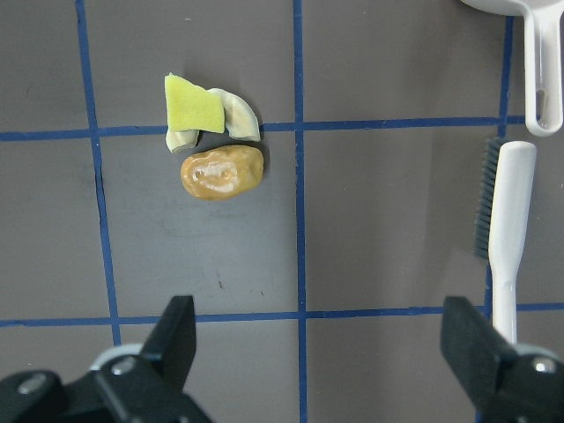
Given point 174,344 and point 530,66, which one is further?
point 530,66

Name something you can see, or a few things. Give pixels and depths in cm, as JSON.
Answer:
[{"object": "white hand brush", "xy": [507, 239], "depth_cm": 44.4}]

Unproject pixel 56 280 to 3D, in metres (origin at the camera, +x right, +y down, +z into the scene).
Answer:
(-0.281, 0.086, 0.500)

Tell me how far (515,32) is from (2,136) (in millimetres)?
609

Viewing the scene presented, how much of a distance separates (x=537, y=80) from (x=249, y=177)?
0.306 m

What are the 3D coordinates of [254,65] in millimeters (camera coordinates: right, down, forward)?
(-36, -166, 466)

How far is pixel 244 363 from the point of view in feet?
1.690

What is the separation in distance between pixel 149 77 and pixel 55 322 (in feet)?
1.060

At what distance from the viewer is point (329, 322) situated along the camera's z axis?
508 mm

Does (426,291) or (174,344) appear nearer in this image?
(174,344)

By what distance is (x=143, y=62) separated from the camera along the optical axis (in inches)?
18.27

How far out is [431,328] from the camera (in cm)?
50.9

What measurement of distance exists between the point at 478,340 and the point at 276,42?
16.54 inches

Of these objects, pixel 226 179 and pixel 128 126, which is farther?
pixel 128 126

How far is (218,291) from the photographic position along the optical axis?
0.504 m

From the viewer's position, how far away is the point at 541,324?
0.511 m

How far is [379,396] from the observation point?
51.7 centimetres

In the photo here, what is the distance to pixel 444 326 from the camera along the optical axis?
13.9 centimetres
